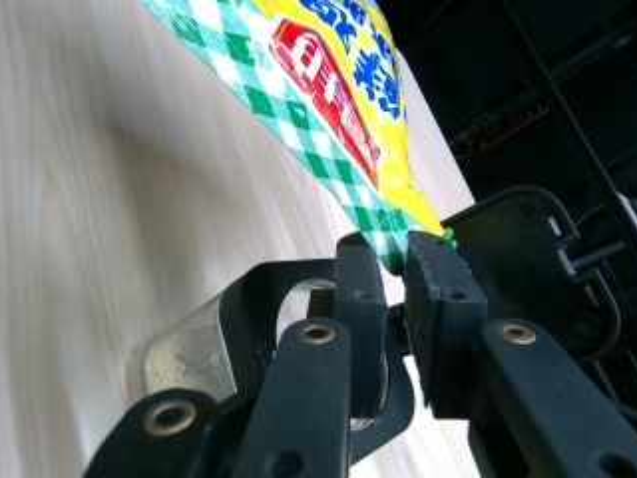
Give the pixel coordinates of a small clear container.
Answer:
(178, 363)

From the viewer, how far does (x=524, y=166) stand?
5.991ft

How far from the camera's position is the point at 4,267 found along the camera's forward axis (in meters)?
0.178

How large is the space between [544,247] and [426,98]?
1.636m

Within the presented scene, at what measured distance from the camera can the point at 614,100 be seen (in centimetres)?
169.2

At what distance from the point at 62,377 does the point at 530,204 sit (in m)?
0.197

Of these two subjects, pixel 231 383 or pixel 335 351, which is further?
pixel 231 383

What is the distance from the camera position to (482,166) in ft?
6.531

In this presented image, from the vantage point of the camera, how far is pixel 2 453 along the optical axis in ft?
0.501

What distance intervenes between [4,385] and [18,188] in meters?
0.083

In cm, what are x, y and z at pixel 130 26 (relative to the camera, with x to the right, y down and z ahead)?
(-12.1, -13.7, 28.7)

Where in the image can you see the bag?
(329, 90)

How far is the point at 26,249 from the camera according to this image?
0.610ft

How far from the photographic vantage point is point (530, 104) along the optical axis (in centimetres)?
190.4

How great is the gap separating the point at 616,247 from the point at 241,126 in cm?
157.9

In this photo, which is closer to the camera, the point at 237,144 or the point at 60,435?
the point at 60,435

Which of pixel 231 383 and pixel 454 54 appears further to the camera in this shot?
pixel 454 54

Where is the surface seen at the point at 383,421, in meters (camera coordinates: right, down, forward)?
(0.024, 0.067, 0.158)

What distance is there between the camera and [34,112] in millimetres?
217
